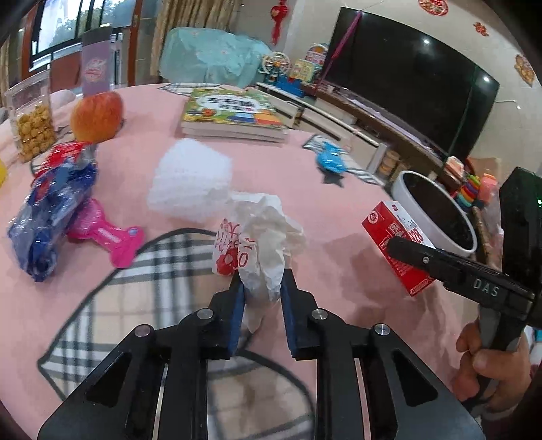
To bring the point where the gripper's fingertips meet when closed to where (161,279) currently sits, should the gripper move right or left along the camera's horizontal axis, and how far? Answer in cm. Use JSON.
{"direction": "left", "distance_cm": 6.8}

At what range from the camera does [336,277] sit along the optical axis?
6.41 inches

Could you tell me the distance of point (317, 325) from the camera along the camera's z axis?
7.1cm

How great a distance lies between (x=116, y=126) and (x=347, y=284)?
0.35 m

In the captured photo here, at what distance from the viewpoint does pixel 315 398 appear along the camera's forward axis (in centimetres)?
9.4

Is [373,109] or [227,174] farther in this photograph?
[373,109]

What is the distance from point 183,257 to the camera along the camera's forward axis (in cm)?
14.5

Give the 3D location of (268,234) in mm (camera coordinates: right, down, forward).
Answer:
(4, 6, 110)

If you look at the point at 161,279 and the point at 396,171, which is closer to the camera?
the point at 161,279

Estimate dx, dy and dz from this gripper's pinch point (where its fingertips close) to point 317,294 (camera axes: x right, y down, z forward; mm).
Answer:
(44, 19, 18)

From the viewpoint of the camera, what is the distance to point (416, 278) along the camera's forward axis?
131 mm

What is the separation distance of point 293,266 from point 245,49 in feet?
6.41

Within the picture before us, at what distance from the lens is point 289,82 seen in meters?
1.38

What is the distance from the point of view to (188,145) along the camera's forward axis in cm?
15.3

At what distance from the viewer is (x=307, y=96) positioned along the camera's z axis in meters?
1.34

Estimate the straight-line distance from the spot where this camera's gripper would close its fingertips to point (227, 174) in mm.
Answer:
82

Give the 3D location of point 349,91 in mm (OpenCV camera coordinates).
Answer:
(630, -934, 1180)

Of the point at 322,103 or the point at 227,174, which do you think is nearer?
the point at 227,174

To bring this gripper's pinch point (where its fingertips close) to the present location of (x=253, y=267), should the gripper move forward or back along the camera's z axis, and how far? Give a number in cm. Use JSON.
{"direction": "back", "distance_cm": 2.6}

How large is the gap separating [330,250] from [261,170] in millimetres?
124

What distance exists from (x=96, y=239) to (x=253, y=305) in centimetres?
13.2

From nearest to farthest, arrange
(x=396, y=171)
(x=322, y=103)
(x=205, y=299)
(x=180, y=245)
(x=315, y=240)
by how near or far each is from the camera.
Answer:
(x=205, y=299), (x=180, y=245), (x=315, y=240), (x=396, y=171), (x=322, y=103)

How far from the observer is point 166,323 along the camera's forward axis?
0.365 feet

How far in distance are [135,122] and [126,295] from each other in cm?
30.2

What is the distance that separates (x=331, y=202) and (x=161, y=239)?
0.18 metres

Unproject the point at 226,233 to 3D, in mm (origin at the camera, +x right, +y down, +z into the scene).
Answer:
(-20, 6, 123)

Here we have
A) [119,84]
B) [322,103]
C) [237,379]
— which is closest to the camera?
[237,379]
